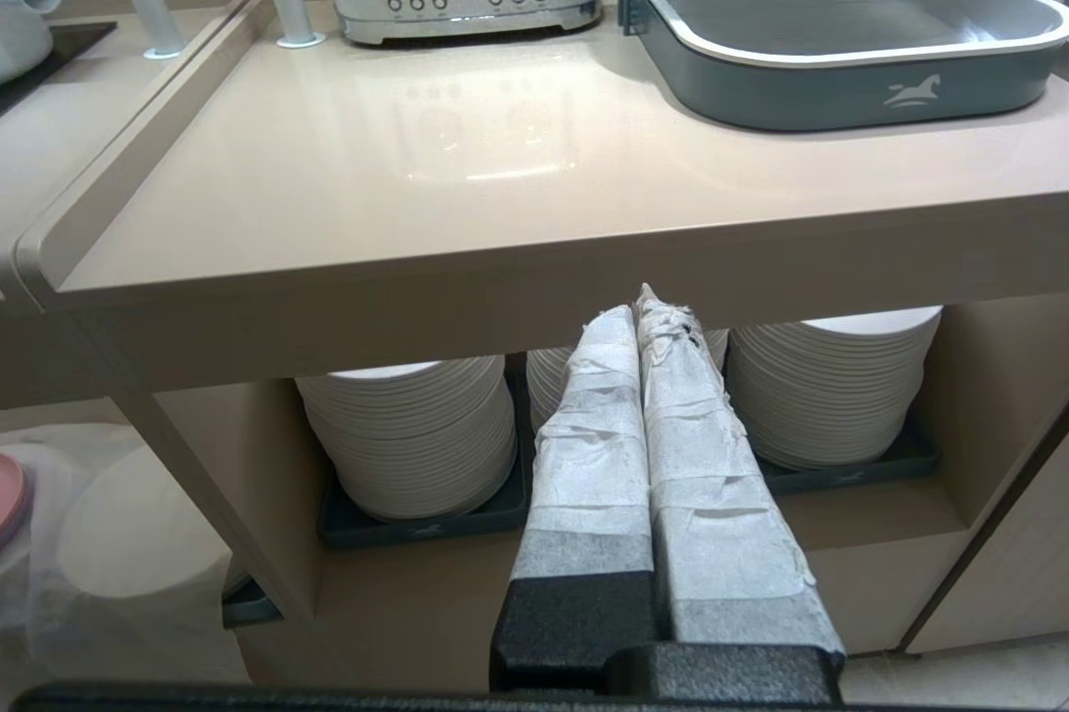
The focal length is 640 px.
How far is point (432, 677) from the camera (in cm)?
85.8
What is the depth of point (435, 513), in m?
0.770
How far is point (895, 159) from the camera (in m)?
0.472
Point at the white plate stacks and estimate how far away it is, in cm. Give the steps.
Pixel: (413, 433)
Edge pixels: (326, 451), (515, 430)
Size in pixels = sqrt((515 - 326)^2 + (451 - 430)^2) = 190 px
Actual size ≈ 22.1 cm
Distance from the camera = focal length * actual size / size in pixels = 640 * 22.1 / 190 = 74.4 cm
